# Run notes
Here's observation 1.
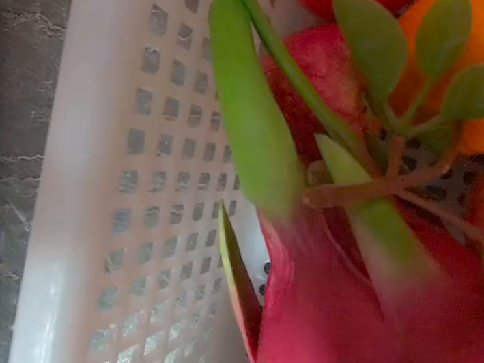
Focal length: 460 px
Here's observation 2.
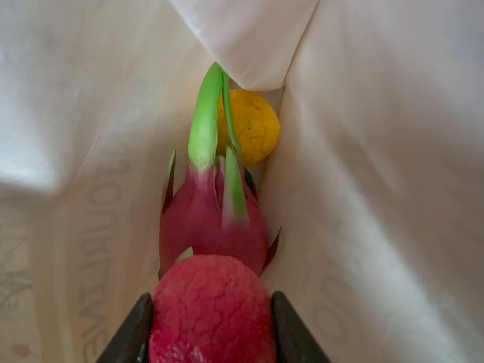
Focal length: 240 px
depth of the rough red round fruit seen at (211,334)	80 millimetres.
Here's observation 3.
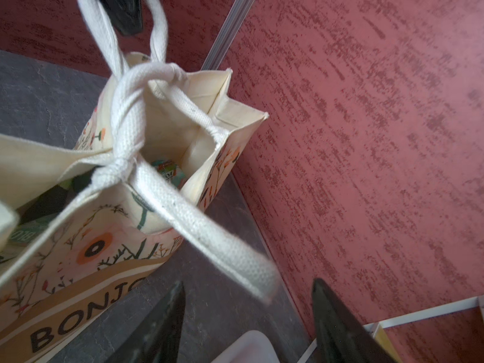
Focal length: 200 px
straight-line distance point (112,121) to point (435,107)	449 millimetres.
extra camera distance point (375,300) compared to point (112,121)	284 millimetres.
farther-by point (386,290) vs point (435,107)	70 millimetres.
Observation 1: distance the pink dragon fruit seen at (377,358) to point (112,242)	77 millimetres.
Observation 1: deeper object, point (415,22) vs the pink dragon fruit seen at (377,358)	Point (415,22).
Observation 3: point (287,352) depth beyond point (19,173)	332 millimetres.
